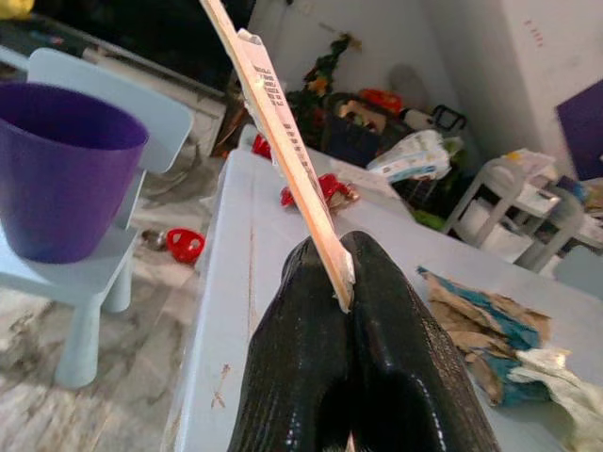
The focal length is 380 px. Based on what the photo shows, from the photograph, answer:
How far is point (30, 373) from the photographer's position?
84.0 cm

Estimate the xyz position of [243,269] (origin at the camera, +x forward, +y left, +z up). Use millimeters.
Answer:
(295, 46, -38)

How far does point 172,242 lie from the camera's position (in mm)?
1374

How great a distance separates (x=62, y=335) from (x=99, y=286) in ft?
0.916

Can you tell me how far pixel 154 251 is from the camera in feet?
4.398

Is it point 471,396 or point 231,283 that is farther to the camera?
point 231,283

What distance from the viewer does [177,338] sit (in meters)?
1.073

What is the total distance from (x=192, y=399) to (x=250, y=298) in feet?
0.305

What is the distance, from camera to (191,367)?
19.8cm

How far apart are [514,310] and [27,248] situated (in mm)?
840

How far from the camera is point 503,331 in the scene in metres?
0.333

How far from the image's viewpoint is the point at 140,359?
97.3 centimetres

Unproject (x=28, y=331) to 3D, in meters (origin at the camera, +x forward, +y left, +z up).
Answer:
(0.909, 0.657, -0.266)

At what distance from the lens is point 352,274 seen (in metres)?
0.069

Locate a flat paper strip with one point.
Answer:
(284, 142)

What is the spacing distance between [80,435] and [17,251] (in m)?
0.397

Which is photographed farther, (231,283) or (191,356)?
(231,283)

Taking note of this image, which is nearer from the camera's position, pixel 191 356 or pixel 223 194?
pixel 191 356
